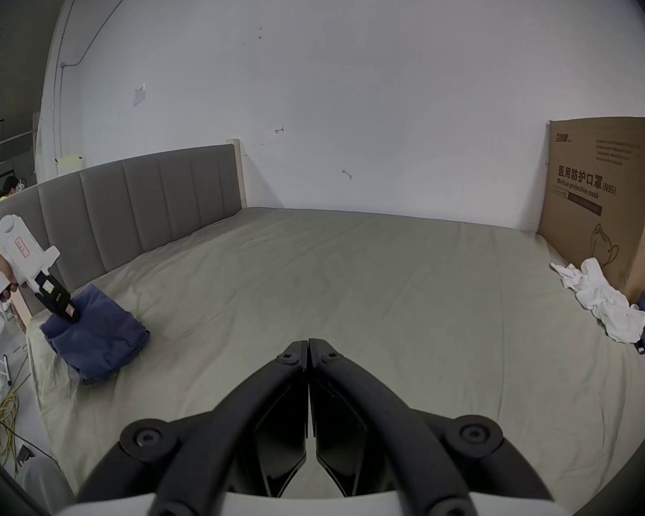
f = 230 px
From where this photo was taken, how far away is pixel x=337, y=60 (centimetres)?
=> approx. 75.6 cm
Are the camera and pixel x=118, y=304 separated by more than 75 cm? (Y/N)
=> N
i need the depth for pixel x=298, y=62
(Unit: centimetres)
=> approx. 80.9 cm
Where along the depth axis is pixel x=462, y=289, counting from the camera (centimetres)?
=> approx. 44.8 cm
